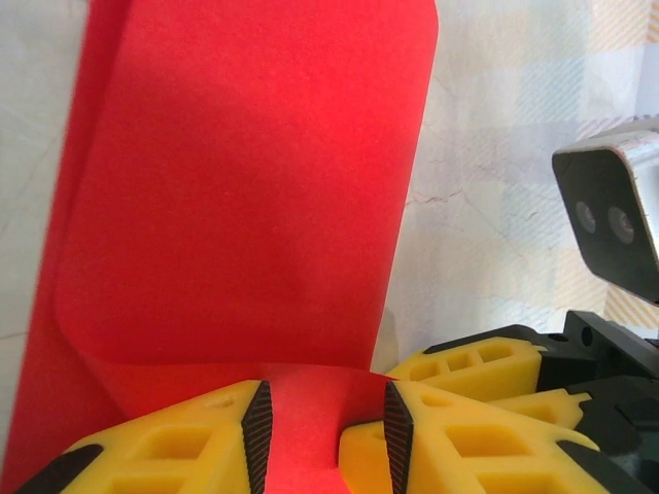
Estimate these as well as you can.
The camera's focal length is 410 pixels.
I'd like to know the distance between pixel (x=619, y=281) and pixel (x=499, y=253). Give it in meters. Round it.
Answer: 0.09
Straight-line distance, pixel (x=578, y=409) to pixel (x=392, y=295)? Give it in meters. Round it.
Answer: 0.06
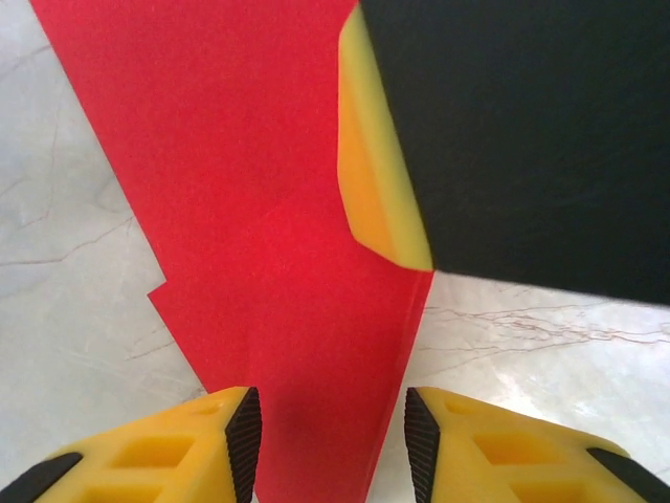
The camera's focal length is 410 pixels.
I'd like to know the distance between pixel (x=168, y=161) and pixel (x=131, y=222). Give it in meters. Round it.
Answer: 0.02
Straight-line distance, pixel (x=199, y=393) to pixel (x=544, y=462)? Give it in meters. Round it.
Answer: 0.08
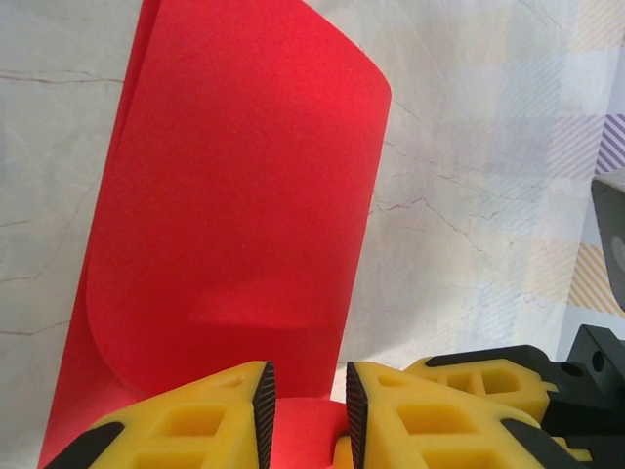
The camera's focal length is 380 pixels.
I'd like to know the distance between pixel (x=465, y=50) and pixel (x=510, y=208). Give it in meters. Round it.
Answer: 0.13
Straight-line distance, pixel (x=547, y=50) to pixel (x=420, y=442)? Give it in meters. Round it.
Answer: 0.31
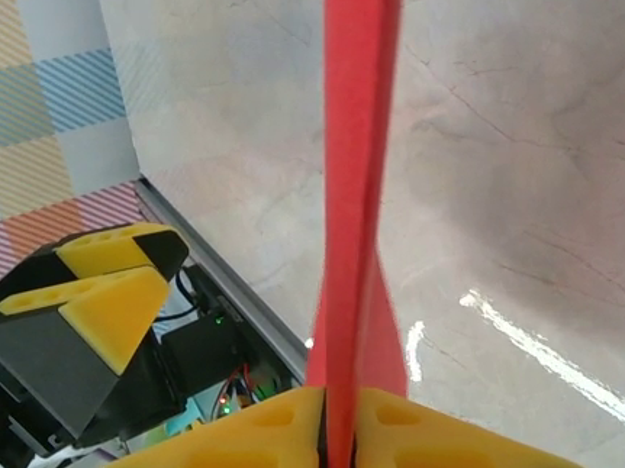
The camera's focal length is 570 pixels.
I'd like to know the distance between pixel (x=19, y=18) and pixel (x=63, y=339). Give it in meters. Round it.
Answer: 0.52
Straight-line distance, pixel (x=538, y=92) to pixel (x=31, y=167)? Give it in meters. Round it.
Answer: 0.65
